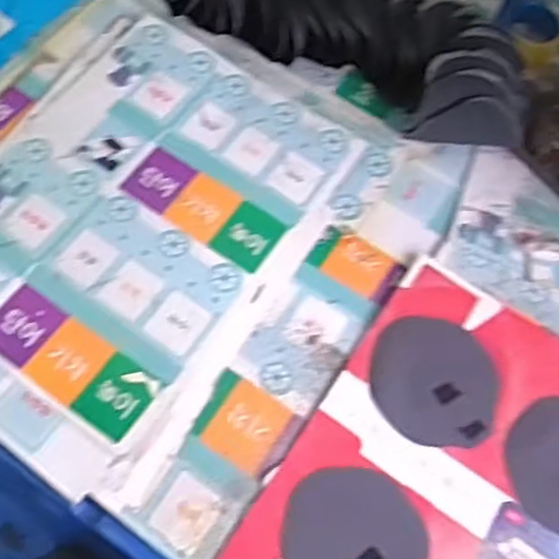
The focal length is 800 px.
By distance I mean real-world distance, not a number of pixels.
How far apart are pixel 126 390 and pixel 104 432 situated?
53 mm

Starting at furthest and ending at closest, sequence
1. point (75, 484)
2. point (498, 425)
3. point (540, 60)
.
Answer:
point (540, 60) → point (498, 425) → point (75, 484)

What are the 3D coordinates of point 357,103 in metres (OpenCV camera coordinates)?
(0.116, -0.265, 1.189)

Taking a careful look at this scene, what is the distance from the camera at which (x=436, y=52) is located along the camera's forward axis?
111.4cm

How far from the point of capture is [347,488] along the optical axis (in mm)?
907

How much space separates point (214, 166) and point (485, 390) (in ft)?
1.464

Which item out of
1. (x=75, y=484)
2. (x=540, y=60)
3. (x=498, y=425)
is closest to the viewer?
(x=75, y=484)

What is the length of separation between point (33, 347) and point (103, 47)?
480mm

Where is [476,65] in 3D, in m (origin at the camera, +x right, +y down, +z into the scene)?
(0.270, -0.295, 1.093)

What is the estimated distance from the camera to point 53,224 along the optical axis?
101.3 centimetres

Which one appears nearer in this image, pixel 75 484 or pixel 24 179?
pixel 75 484

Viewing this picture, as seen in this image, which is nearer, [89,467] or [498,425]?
[89,467]

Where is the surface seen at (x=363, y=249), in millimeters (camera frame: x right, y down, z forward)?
(108, -41, 1058)

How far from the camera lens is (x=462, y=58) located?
108.8 centimetres

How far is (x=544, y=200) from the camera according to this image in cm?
114.4

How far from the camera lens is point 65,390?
910 millimetres

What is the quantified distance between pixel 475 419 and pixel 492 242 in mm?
246

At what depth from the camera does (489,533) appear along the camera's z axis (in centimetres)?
91.7

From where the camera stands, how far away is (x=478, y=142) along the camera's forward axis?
1150 millimetres

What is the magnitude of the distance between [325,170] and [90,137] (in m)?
0.329

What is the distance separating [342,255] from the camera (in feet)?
3.451

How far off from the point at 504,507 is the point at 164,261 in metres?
0.481

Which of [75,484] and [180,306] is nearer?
[75,484]
